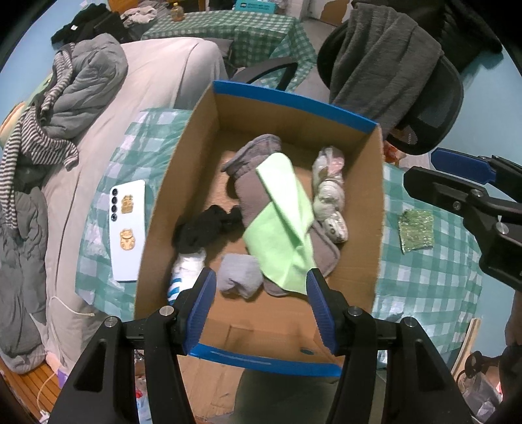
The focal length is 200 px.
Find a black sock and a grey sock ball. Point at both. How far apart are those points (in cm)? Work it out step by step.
Black sock: pixel (199, 228), depth ≈ 23.5 cm
Grey sock ball: pixel (238, 274), depth ≈ 22.4 cm
Difference in the image plane ≈ 7.1 cm
Depth difference = 23.5 - 22.4 = 1.1 cm
Straight-line distance = √(difference in the image plane² + depth difference²) = √(7.1² + 1.1²) = 7.2 cm
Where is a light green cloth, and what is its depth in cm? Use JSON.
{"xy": [284, 215], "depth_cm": 22.2}
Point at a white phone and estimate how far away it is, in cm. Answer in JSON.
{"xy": [127, 228], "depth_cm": 26.6}
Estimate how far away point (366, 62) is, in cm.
37.1
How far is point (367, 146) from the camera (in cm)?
23.2
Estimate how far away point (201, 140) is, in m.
0.244
